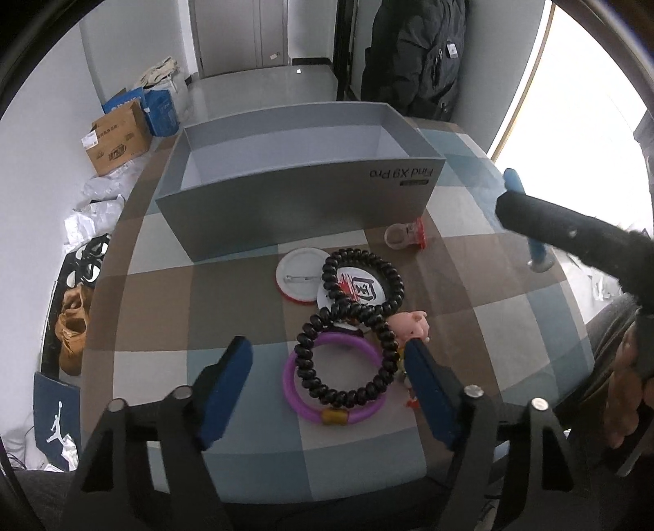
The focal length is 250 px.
Using depth, how far is the checked table at 155,293 from the pink pig charm at 410,322?
Around 16.7cm.
Estimate the extra distance from the camera to the checked table at 155,293 compared with the pink pig charm at 410,322.
About 2.3cm.
distance camera the open grey box at 285,211
That's 14.8cm.
How far is the open grey box at 285,211 away from the round badge at 363,287?
Just about 6.6cm.
Is point 477,312 farther from the camera than point 185,402, or is it the other way around?
Point 477,312, it's more distant.
Depth to the small red-rimmed charm at 406,237, please.
It's about 16.8cm away.
